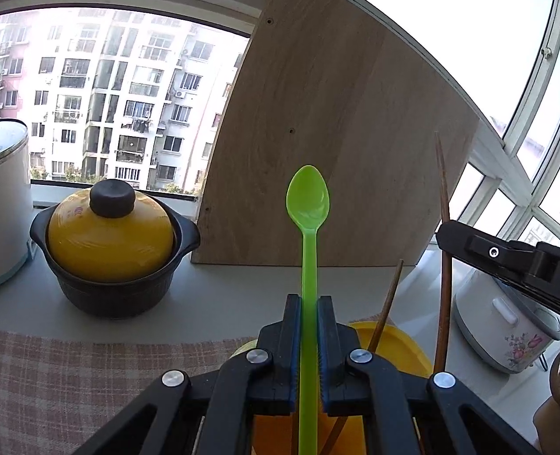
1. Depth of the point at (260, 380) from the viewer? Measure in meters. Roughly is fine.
0.07 meters
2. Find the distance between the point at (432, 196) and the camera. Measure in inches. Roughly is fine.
20 inches
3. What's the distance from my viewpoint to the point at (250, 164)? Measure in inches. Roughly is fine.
13 inches
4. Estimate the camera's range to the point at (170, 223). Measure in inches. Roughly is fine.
12 inches
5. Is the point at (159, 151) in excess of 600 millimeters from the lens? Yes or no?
No
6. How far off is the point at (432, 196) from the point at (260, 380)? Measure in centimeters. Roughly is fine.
57 centimeters
